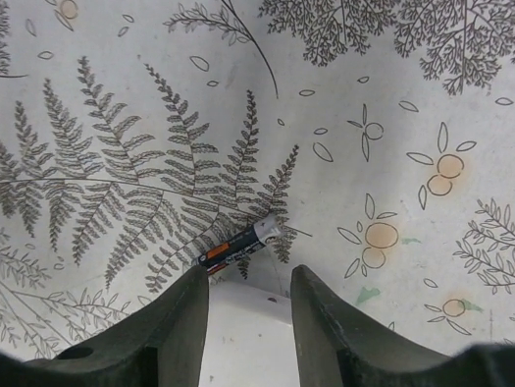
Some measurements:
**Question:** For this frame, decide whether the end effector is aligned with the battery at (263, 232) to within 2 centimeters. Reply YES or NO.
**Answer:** YES.

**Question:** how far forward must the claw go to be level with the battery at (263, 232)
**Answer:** ~2.5 centimeters.

